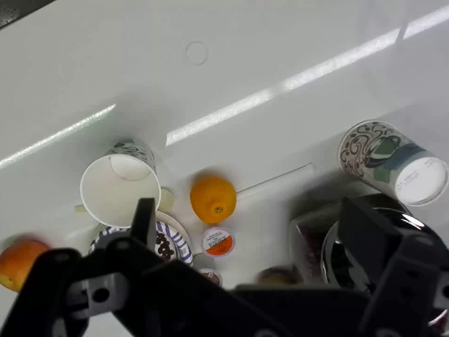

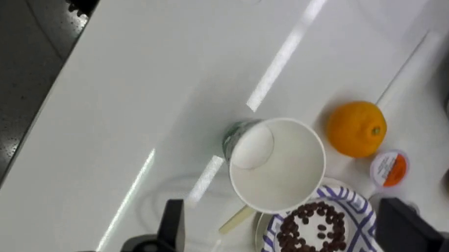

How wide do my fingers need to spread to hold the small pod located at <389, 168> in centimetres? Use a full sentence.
The small pod located at <389, 168> measures 4.7 centimeters across.
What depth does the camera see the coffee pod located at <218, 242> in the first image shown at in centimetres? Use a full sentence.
The coffee pod located at <218, 242> in the first image shown has a depth from the camera of 47.2 centimeters.
